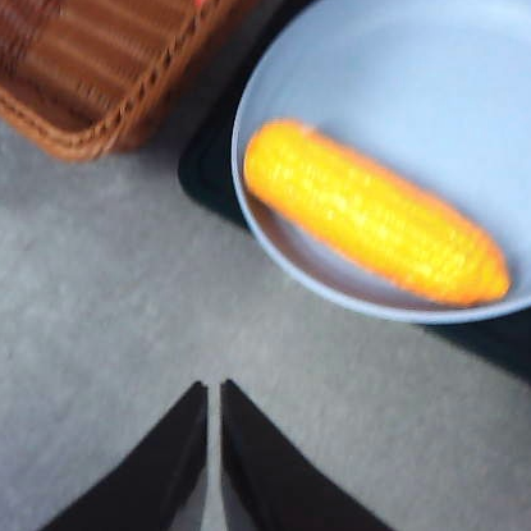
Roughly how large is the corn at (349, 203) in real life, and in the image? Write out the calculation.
Actual size ≈ 13.6 cm
Edges: (248, 145), (505, 293)
Apparent size = √((505 - 248)² + (293 - 145)²) = 297 px
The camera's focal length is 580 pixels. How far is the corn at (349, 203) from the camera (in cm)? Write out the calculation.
Depth = focal length · actual size / apparent size = 580 · 13.6 / 297 = 26.6 cm
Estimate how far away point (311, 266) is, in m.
0.289
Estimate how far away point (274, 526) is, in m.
0.069
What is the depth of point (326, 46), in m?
0.329
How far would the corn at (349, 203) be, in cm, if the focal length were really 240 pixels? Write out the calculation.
Depth = focal length · actual size / apparent size = 240 · 13.6 / 297 = 11.0 cm
